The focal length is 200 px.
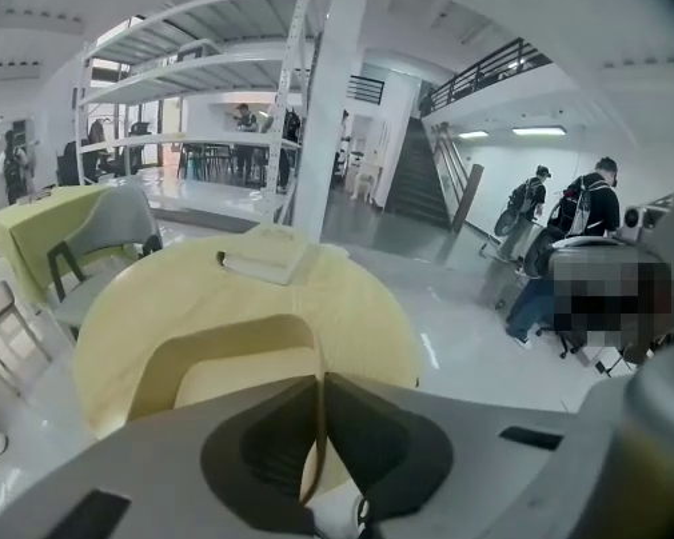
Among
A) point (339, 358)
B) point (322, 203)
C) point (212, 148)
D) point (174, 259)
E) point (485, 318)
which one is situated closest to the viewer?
point (339, 358)

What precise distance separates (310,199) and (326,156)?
33.7 centimetres

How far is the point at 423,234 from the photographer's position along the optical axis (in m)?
2.761

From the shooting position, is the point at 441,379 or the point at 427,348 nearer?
the point at 441,379

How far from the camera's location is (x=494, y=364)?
4.155 feet

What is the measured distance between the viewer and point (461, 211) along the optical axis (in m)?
3.352

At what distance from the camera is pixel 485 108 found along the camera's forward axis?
2.760 metres

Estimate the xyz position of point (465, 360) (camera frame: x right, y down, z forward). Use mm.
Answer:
(939, 664, 1266)

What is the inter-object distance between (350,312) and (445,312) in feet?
5.592

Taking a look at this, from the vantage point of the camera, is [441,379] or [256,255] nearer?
[256,255]

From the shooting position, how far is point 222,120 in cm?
519.7

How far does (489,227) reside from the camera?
4129 mm

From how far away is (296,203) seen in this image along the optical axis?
148.1 centimetres

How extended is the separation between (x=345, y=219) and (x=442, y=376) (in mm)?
1973

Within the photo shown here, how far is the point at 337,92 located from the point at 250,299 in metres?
1.473

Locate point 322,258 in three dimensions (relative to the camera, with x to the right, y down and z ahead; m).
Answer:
(-0.039, -0.031, 0.538)

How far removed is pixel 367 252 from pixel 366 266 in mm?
141

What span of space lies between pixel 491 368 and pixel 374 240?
1535 millimetres

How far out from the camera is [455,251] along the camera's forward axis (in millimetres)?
2460

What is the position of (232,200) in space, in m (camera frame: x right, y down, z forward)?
(-0.691, -0.462, 1.204)

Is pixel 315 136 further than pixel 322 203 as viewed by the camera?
No

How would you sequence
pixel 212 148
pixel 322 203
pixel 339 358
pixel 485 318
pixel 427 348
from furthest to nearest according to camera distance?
pixel 212 148
pixel 485 318
pixel 322 203
pixel 427 348
pixel 339 358

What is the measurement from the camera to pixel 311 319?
340mm
